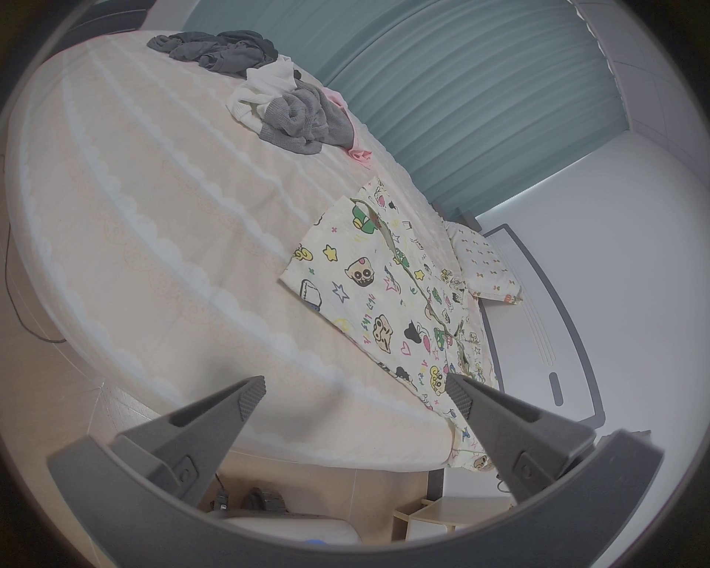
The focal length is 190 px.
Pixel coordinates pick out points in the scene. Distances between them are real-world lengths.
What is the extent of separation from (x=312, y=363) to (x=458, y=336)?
16.66 inches

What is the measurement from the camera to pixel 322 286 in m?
0.195

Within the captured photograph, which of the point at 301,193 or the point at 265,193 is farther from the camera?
the point at 301,193

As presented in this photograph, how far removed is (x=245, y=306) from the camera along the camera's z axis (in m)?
0.137

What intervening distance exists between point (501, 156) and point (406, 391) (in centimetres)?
190.5

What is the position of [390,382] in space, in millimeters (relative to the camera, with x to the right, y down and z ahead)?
(46, 122, 220)

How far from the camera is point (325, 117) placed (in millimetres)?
322

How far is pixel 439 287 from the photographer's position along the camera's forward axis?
51.3 centimetres

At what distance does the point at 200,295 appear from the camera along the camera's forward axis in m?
0.115

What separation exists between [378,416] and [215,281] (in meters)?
0.208

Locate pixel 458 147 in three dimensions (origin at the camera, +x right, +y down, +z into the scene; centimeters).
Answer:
(83.3, -108.2, 120.1)

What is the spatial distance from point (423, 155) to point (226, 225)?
5.468 feet

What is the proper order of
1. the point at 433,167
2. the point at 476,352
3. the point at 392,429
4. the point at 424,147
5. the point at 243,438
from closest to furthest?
1. the point at 243,438
2. the point at 392,429
3. the point at 476,352
4. the point at 424,147
5. the point at 433,167

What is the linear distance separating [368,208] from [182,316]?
12.66 inches

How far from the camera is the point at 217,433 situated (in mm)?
49

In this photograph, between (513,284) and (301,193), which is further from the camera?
(513,284)

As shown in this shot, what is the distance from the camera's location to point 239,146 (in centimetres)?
19.7

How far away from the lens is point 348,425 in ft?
0.523

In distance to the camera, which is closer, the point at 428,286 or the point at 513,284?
the point at 428,286

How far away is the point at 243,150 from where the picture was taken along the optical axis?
7.82 inches

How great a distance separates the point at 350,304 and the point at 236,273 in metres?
0.124

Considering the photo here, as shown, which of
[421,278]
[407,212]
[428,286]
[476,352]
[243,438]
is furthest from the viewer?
[407,212]

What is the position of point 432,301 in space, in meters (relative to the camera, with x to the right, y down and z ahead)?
(0.185, 0.042, 0.432)
